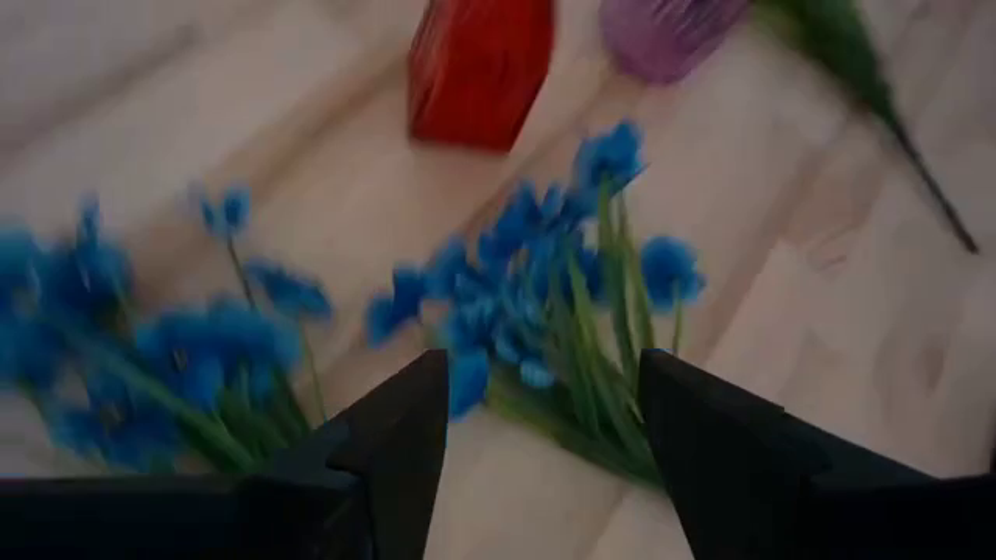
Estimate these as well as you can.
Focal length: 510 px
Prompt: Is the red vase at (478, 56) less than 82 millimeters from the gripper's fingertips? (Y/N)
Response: N

